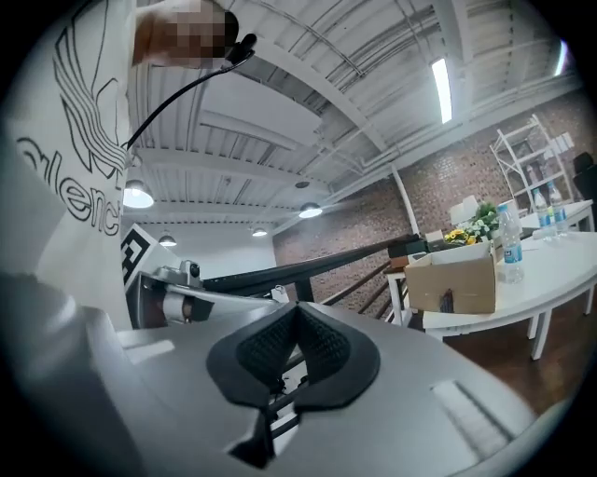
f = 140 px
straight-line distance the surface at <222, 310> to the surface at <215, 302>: 1.1 centimeters
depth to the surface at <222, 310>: 12.3 centimeters
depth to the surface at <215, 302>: 12.4 centimeters
